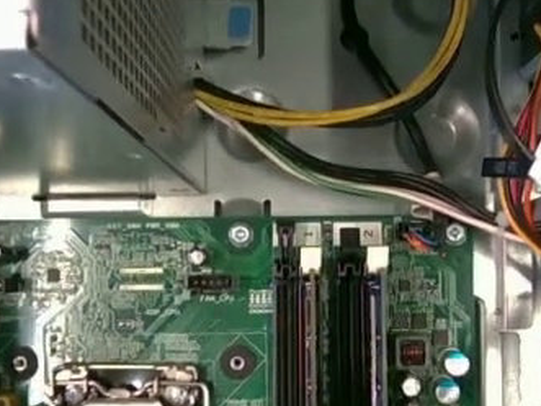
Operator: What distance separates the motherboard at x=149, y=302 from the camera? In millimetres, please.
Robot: ~220 mm
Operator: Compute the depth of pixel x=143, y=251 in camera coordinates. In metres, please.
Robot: ~0.222 m
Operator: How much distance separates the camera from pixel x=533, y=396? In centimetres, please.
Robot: ~22.5 cm
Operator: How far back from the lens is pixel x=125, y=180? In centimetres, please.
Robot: ~20.0 cm
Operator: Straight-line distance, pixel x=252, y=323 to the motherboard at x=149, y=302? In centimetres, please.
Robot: ~3.6 cm
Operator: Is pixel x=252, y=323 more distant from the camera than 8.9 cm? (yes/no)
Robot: yes
